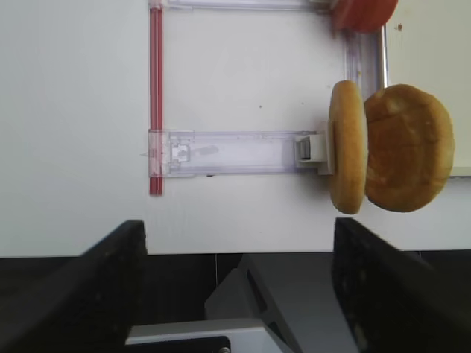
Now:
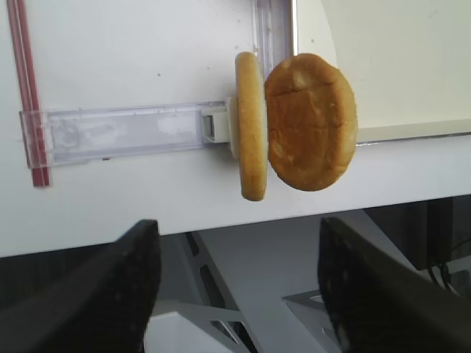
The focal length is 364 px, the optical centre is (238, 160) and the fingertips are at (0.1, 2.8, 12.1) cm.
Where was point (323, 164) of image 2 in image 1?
[419, 180]
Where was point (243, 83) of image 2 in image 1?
[344, 100]
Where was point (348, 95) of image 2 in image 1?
[444, 115]
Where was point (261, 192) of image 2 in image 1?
[359, 200]
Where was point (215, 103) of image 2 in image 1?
[307, 132]
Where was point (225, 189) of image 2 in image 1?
[311, 214]
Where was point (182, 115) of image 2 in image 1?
[277, 141]
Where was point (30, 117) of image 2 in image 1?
[155, 135]
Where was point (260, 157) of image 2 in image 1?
[361, 163]
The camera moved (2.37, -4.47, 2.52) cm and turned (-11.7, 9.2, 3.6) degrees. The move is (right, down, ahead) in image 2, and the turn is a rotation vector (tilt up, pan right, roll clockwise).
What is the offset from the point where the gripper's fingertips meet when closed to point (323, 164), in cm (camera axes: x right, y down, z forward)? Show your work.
Match in image 1: (419, 180)
Lens distortion: small
Without the rotation = (419, 180) rotated by (11.7, -9.2, -3.6) degrees = (351, 97)
Parallax in y = 97 - 164 = -67 px
Pixels from centre = 97 - 160 = -63 px
Depth = (focal length × move down - pixels from centre × move ahead) / parallax = (364 × (-4.47) - (-63) × 2.52) / (-67) = (-1627.08 - (-158.76)) / (-67) = -1468.32 / (-67) = 21.9 cm
Right of the camera = (x - centre x) × depth / focal length = (323 - 238) × 21.9 / 364 = 5.1 cm
Down from the camera = (y - centre y) × depth / focal length = (164 - 160) × 21.9 / 364 = 0.2 cm
From the fingertips = (right, down, depth) - fingertips = (5.1, 0.2, 21.9) - (0.1, 2.8, 12.1) = (5.0, -2.6, 9.8) cm
Between the fingers? no
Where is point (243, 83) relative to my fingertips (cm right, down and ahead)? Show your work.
Match in image 1: (344, 100)
Lens distortion: small
Without the rotation = (344, 100) rotated by (11.7, -9.2, -3.6) degrees = (281, 18)
Parallax in y = 18 - 83 = -65 px
Pixels from centre = 18 - 160 = -142 px
Depth = (focal length × move down - pixels from centre × move ahead) / parallax = (364 × (-4.47) - (-142) × 2.52) / (-65) = (-1627.08 - (-357.84)) / (-65) = -1269.24 / (-65) = 19.5 cm
Right of the camera = (x - centre x) × depth / focal length = (243 - 238) × 19.5 / 364 = 0.3 cm
Down from the camera = (y - centre y) × depth / focal length = (83 - 160) × 19.5 / 364 = -4.1 cm
From the fingertips = (right, down, depth) - fingertips = (0.3, -4.1, 19.5) - (0.1, 2.8, 12.1) = (0.2, -6.9, 7.4) cm
Between the fingers? no
